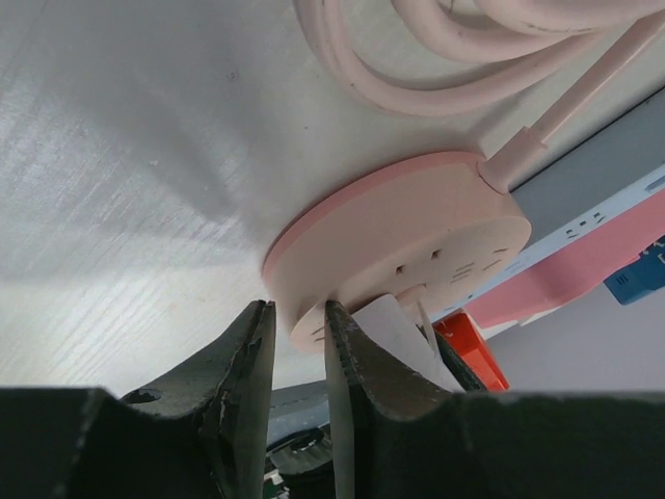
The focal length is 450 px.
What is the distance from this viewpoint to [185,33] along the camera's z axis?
0.276 feet

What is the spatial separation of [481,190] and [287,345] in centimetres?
17.5

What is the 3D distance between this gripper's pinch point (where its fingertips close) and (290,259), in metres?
0.02

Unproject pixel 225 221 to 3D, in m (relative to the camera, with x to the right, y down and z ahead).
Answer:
(-0.033, -0.009, 0.142)

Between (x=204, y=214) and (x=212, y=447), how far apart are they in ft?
0.29

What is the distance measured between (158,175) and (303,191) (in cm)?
4.9

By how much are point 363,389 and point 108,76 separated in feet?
0.24

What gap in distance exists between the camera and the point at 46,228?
0.11 meters

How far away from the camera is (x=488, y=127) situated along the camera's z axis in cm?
16.5

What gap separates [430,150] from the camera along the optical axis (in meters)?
0.16

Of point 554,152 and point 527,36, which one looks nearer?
point 527,36

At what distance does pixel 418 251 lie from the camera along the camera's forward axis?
0.504 ft

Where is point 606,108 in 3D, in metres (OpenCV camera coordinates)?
(0.109, -0.056, 0.194)

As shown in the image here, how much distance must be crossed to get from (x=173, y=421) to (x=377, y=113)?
0.10m

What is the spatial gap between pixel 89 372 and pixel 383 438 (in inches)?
7.52

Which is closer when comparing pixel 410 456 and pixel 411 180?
pixel 410 456

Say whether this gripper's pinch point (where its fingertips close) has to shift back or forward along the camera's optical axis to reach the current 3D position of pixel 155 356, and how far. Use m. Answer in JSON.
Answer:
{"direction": "forward", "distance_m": 0.068}

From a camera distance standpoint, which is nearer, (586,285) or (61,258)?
(61,258)

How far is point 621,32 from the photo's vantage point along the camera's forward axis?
14.9cm

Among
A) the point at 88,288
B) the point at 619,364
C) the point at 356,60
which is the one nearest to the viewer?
the point at 356,60

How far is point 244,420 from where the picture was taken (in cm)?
7.8

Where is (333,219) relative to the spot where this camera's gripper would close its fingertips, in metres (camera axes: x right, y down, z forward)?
(0.011, -0.024, 0.005)

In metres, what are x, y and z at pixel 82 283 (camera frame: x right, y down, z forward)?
(-0.076, 0.010, 0.137)

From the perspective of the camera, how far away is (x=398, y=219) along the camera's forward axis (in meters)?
0.15

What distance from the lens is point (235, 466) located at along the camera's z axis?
7.0 centimetres

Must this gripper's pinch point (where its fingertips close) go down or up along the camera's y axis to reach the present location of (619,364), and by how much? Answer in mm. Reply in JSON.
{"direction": "down", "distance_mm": 179}

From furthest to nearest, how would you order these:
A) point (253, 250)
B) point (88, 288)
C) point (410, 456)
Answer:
point (253, 250), point (88, 288), point (410, 456)
